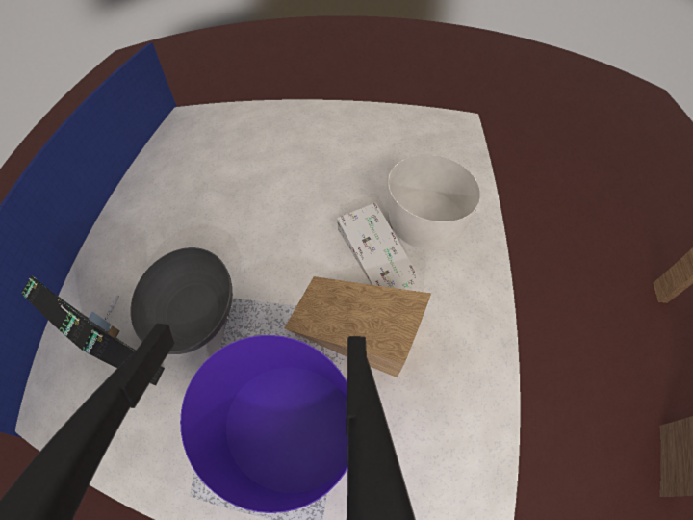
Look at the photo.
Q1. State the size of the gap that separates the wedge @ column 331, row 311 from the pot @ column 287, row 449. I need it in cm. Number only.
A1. 4.0

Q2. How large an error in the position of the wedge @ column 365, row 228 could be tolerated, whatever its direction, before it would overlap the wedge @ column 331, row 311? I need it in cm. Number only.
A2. 0.5

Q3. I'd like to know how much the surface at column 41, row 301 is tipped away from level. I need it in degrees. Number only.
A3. 0

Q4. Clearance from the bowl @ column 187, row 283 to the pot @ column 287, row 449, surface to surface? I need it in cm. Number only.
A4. 6.6

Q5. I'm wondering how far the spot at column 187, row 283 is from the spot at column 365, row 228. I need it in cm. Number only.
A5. 33.8

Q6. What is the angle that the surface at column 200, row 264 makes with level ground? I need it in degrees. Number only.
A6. 51

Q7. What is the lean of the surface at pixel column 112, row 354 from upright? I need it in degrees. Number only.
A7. 0

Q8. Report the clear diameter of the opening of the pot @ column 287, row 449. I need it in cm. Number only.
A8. 20.1

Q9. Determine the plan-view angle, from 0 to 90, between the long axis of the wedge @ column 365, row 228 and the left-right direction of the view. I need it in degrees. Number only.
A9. 64

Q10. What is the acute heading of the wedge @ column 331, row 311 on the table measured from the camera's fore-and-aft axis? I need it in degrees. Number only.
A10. 62

